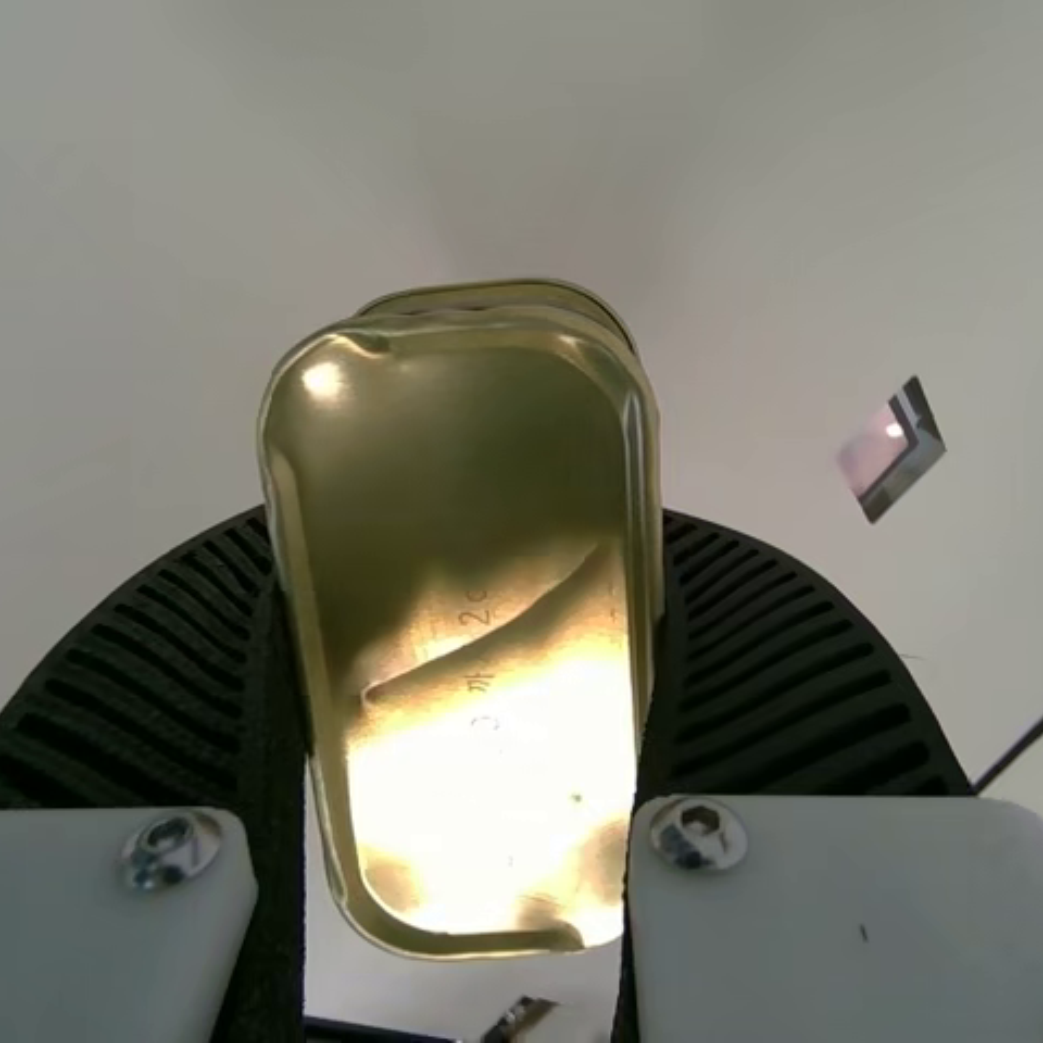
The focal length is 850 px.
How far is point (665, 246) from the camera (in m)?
0.279
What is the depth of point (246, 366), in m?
0.234
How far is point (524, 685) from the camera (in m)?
0.108
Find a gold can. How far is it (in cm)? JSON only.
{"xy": [459, 433], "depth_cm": 10.0}
